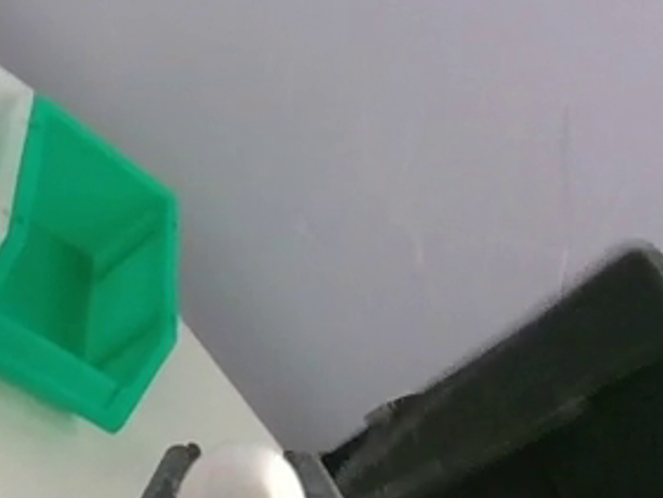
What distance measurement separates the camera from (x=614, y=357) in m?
0.201

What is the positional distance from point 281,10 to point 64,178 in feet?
0.665

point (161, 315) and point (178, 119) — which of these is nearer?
point (161, 315)

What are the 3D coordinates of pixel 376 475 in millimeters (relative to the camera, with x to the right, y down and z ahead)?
(9, 47, 207)

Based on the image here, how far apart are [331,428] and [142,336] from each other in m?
0.253

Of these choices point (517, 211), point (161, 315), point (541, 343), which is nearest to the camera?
point (541, 343)

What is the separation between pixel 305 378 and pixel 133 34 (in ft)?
0.983

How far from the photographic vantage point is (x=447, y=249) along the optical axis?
0.758 meters

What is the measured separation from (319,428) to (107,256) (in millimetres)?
237

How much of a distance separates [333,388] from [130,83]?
287 mm

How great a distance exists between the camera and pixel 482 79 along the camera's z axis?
721 mm

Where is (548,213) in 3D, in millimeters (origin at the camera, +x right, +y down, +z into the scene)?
(151, -23, 731)

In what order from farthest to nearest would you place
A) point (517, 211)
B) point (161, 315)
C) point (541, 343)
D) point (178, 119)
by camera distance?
point (178, 119) > point (517, 211) > point (161, 315) > point (541, 343)

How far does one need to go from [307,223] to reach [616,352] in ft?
1.922

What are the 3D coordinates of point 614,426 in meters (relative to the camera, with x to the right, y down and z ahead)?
(0.056, 0.036, 0.203)

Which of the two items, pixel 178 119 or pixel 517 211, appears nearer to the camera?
pixel 517 211

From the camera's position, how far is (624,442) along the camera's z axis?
20.3 cm

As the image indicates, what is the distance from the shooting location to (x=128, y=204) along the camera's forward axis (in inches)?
27.10

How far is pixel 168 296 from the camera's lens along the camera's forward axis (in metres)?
0.625

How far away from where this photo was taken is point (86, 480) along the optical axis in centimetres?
58.5

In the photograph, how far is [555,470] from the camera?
0.205 meters

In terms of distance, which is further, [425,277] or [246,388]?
[246,388]

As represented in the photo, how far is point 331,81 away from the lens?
751 millimetres
